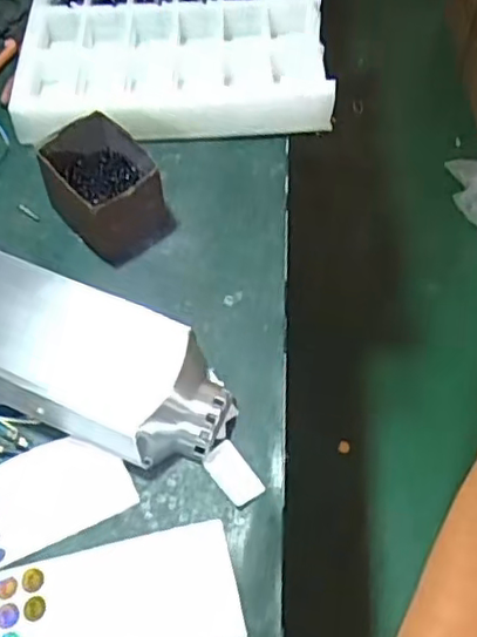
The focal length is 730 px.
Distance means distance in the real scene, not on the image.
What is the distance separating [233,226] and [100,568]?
1.389ft

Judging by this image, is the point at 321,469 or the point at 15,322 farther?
the point at 321,469

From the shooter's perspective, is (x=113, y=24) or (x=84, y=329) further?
(x=113, y=24)

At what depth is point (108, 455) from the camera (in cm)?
75.1

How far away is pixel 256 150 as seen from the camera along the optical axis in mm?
976

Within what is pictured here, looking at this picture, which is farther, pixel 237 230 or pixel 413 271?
pixel 413 271

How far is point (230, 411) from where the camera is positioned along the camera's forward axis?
2.568ft

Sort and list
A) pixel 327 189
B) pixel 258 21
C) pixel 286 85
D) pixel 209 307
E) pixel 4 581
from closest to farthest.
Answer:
pixel 4 581, pixel 209 307, pixel 286 85, pixel 258 21, pixel 327 189

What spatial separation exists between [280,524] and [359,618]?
43.33 inches

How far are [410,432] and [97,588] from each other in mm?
1242

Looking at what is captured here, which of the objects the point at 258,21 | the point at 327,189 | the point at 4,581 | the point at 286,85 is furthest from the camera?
the point at 327,189

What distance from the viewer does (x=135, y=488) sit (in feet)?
2.419

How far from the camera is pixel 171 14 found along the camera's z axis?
101.6 cm

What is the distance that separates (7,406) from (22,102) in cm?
43.1

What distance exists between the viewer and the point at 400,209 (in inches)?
68.82

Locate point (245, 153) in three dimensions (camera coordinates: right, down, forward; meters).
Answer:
(0.010, -0.224, 0.974)

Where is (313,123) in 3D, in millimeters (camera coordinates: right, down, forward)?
(100, -259, 958)

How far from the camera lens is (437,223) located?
176.9 centimetres

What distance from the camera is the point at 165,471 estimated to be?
2.442ft

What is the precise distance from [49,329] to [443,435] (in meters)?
1.296

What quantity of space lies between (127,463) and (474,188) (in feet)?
4.306

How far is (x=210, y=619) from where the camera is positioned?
67.9cm

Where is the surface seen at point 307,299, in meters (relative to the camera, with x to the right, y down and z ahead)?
(0.166, -0.046, 1.765)
